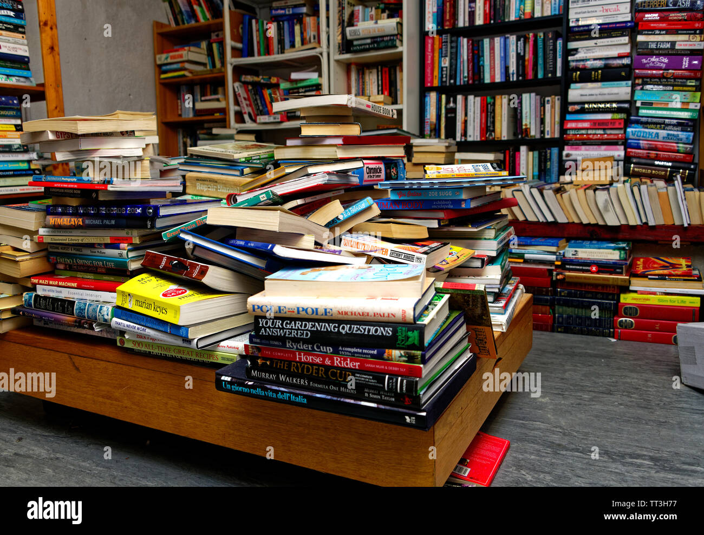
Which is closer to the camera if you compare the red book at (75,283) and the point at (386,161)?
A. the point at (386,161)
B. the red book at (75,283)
B.
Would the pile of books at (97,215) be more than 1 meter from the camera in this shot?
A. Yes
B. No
A.
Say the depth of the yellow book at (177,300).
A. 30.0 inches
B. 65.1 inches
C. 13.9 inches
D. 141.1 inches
B.
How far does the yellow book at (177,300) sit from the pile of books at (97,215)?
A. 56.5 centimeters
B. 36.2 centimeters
B.
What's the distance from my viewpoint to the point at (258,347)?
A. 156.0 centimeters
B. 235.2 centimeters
A.
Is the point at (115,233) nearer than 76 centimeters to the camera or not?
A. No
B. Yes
A.
